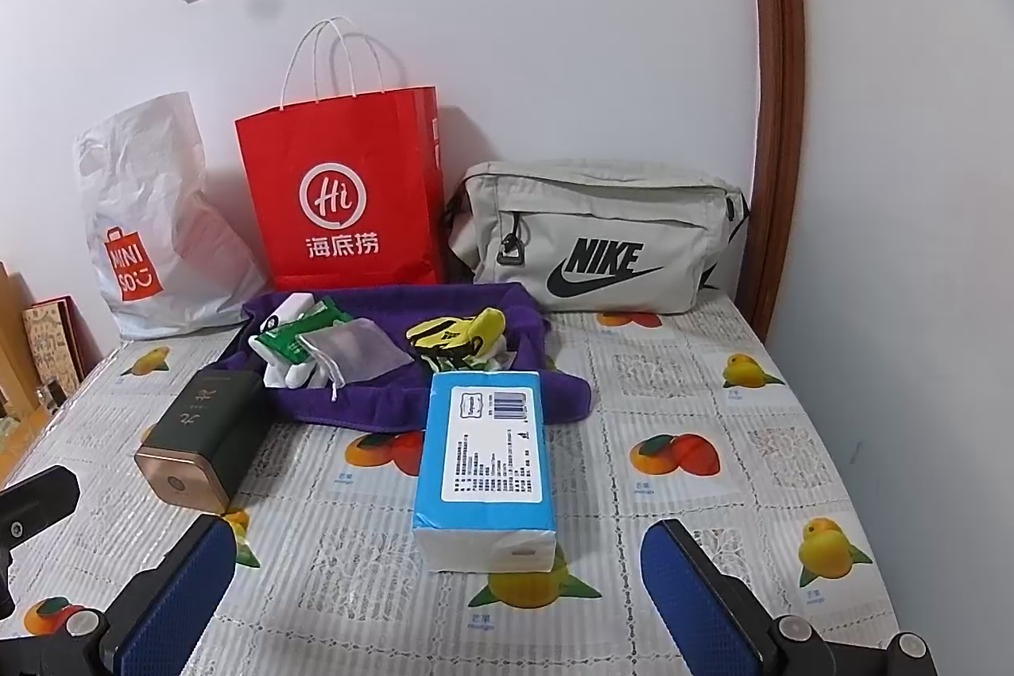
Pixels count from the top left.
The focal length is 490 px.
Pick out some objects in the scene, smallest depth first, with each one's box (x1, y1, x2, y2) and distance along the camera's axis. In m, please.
blue and white box: [412, 371, 556, 573]; 0.300 m
dark green box: [134, 367, 273, 515]; 0.345 m
purple towel: [219, 284, 591, 433]; 0.427 m
green packet: [254, 297, 352, 365]; 0.471 m
yellow and black glove: [406, 308, 505, 371]; 0.483 m
white plastic bag: [75, 92, 266, 340]; 0.529 m
white Nike bag: [451, 161, 747, 313]; 0.535 m
red paper bag: [235, 65, 443, 292]; 0.546 m

